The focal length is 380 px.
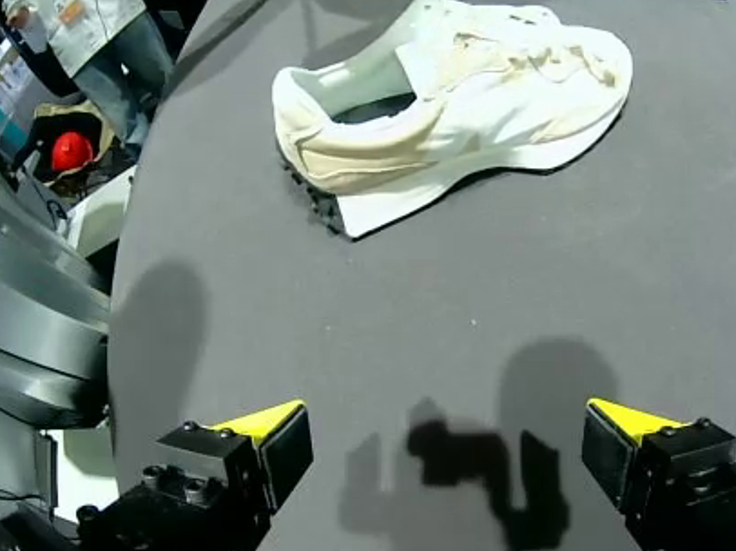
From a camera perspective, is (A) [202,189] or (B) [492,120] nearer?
(B) [492,120]

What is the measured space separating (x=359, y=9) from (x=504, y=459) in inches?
20.72

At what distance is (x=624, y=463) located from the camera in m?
0.071

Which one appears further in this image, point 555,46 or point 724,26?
point 724,26

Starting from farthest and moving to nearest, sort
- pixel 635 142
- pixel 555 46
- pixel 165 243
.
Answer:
pixel 165 243, pixel 635 142, pixel 555 46

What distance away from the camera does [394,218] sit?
27.4cm

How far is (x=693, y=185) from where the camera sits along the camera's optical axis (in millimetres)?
216

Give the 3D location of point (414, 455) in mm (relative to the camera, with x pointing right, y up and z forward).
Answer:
(25, -110, 215)

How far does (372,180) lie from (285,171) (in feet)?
0.367

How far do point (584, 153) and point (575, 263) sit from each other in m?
0.099

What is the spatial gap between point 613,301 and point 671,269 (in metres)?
0.054

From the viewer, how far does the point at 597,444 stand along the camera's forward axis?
3.51 inches

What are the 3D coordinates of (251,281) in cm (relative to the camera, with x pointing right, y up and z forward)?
(-9.5, -0.5, 29.9)

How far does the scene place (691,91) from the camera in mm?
246

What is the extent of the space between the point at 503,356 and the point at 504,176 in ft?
0.442

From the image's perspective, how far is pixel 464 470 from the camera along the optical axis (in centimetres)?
20.3

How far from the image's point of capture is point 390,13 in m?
0.404

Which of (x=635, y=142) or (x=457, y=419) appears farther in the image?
(x=635, y=142)

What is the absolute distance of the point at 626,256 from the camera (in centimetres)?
21.8

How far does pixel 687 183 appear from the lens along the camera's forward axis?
21.8 centimetres

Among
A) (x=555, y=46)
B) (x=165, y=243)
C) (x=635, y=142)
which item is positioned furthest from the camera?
(x=165, y=243)

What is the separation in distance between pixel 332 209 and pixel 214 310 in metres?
0.128

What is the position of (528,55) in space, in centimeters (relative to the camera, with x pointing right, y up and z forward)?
(9.3, 13.8, 19.4)
